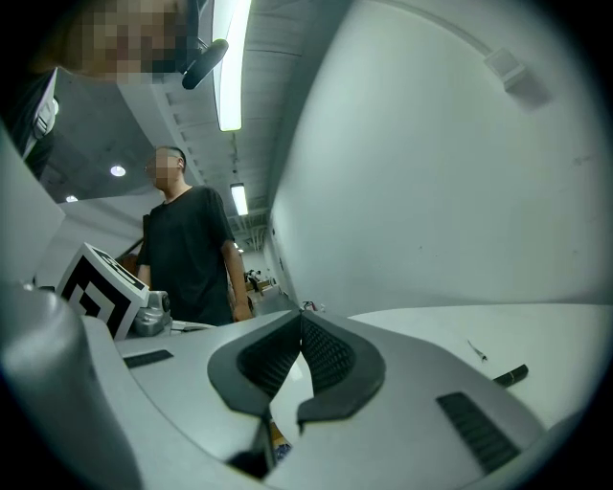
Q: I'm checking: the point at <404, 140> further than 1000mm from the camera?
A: no
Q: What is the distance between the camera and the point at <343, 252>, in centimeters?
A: Maybe 97.5cm.
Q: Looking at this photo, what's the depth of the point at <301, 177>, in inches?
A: Estimated at 51.4in.
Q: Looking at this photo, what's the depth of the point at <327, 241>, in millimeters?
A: I'd estimate 1151mm.
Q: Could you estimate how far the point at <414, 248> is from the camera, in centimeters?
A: 49.3cm from the camera.
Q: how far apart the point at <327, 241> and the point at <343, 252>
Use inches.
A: roughly 8.3in
